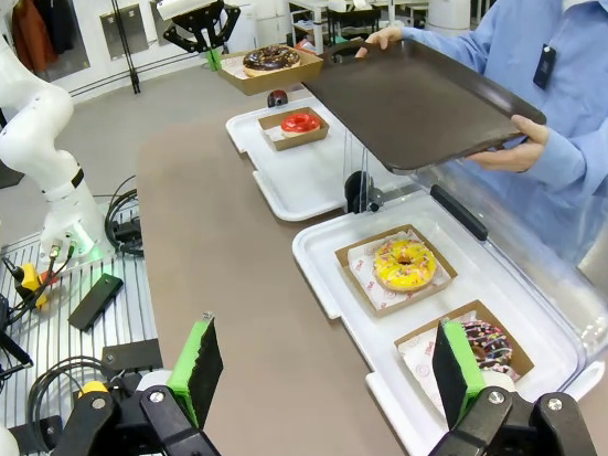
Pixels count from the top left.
In this picture, how far from the camera is the spot at (272,186)? Report lengths in meters. A rough figure will do.
0.80

Nearer to camera: the spot at (137,122), or the spot at (89,224)?
spot at (89,224)

Check if the spot at (81,30) is closer to camera than the spot at (417,426).
no

does the camera sit more than 0.2 metres from the spot at (599,386)
yes

quick q: the spot at (70,145) under 2 metres from the cam?
no

